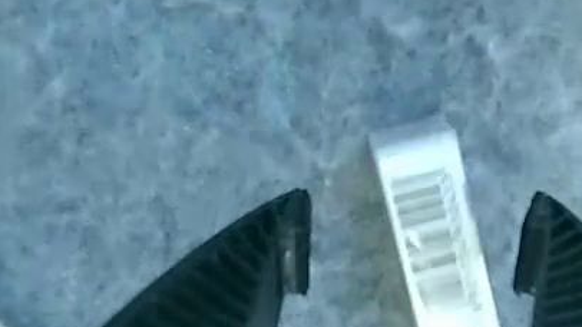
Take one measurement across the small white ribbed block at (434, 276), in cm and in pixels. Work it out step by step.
Physical size ≈ 1.6 cm
Opposite edges: (405, 283), (485, 265)
Size in pixels = √((485 - 405)² + (283 - 265)²) = 82 px
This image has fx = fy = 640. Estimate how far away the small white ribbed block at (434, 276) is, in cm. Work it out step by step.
Distance = focal length × physical size / size in pixels = 640 × 1.6 / 82 = 12.5 cm
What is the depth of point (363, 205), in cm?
13.5
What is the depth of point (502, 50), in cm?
13.0
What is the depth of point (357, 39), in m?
0.128
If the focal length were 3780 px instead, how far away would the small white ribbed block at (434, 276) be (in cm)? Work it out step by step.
Distance = focal length × physical size / size in pixels = 3780 × 1.6 / 82 = 73.8 cm
